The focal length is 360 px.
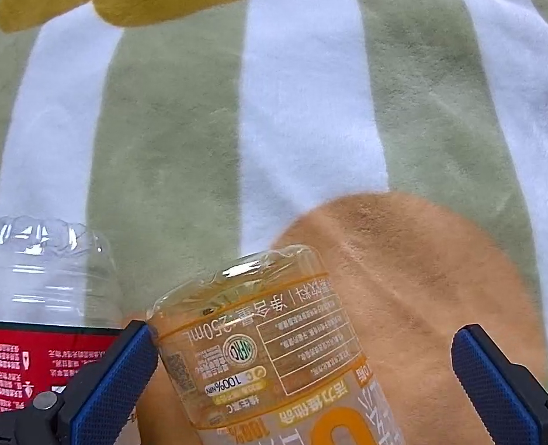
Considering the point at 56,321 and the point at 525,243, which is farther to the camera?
the point at 525,243

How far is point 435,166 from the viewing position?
151 millimetres

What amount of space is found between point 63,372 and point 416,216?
0.143 m

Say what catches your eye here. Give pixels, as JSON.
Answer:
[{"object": "orange-tinted clear cup", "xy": [289, 399]}, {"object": "red-labelled clear cup", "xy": [44, 334]}]

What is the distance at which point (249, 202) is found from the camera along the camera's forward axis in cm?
14.7

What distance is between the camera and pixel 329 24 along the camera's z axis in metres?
0.172

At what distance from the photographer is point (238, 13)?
174 millimetres

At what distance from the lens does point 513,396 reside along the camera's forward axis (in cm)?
6.6

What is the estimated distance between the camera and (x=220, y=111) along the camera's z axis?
157mm

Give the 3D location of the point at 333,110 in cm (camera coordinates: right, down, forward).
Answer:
(2.7, -5.2, 15.9)

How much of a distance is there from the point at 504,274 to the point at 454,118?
7.9 centimetres

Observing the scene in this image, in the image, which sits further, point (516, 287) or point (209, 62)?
point (209, 62)

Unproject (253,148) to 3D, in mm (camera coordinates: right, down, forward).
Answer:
(-9, -32, 153)

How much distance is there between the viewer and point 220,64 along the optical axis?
0.539 ft

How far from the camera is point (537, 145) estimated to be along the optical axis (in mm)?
149

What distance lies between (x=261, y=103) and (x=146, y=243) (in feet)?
0.263

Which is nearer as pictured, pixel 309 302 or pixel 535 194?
pixel 309 302

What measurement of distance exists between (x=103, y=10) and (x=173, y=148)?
0.391 feet
